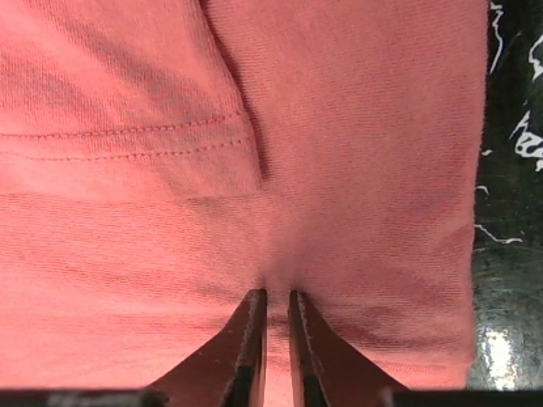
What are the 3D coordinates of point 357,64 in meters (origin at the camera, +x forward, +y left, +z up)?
(0.114, -0.019, 0.030)

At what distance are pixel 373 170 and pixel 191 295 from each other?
6.8 cm

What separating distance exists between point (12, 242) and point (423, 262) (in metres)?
0.125

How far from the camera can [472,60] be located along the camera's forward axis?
0.108 metres

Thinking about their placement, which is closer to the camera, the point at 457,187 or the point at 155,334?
the point at 457,187

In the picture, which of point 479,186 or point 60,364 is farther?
point 60,364

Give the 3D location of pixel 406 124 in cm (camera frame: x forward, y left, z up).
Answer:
(11.9, -3.1, 1.8)

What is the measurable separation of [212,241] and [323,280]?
34mm

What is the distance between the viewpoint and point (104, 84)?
0.129m

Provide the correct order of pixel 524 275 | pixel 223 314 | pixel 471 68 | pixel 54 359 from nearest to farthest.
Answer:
pixel 471 68 < pixel 524 275 < pixel 223 314 < pixel 54 359

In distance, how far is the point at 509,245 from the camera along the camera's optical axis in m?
0.127

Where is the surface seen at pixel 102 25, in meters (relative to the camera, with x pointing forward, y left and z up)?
(0.122, 0.039, 0.041)

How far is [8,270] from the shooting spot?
168mm

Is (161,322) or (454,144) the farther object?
(161,322)

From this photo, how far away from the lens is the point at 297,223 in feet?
0.453

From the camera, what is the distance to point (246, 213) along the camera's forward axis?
0.461 ft

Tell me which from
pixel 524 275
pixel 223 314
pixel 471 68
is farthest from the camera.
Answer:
pixel 223 314

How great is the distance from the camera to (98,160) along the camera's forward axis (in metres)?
0.138

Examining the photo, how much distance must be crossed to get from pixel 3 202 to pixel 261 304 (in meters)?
0.087

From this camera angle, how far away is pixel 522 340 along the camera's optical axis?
13.9 cm

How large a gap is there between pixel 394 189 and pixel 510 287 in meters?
0.042

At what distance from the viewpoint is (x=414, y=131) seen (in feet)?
0.390

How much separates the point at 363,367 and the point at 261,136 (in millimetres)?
63
